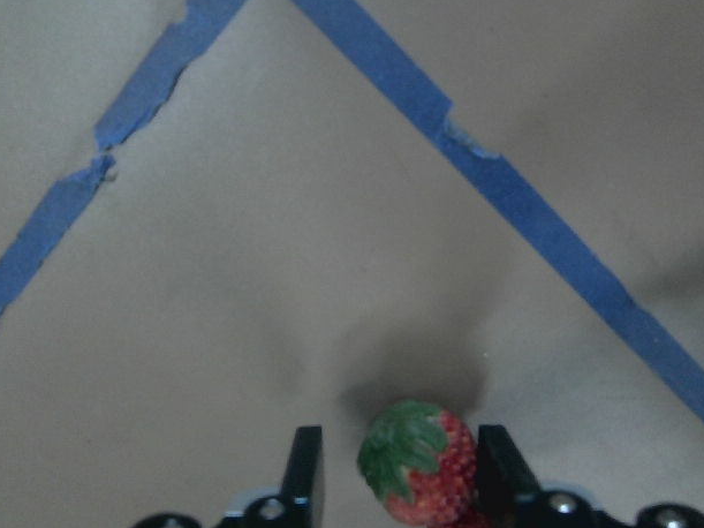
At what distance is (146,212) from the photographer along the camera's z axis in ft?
0.461

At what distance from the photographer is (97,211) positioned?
0.142m

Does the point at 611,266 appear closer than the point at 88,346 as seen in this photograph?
Yes

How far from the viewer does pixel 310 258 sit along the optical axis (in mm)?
141

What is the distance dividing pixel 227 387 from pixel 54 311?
5.4cm

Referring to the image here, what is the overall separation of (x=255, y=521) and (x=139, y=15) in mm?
112

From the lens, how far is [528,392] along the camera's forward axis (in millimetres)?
152

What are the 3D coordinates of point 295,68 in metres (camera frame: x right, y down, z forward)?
(-0.013, -0.045, 0.122)

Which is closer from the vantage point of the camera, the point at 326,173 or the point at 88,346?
the point at 326,173

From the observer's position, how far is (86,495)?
18.7 cm

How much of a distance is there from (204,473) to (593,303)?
0.132 metres

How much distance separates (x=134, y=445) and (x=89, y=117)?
0.343 ft

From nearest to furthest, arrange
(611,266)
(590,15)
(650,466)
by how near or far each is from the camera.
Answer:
(590,15)
(611,266)
(650,466)

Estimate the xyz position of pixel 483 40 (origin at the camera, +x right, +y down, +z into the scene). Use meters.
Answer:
(0.029, -0.049, 0.116)

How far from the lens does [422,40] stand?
0.118 metres

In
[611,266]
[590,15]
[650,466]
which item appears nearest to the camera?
[590,15]

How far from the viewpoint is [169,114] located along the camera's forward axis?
0.129 meters

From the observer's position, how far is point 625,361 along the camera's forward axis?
145 millimetres

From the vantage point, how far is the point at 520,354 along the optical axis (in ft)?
0.483

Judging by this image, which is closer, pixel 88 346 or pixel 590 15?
pixel 590 15

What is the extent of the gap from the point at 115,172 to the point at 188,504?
116 mm

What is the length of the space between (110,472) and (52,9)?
0.464 feet

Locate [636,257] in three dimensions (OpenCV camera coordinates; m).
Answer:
(0.071, -0.002, 0.133)
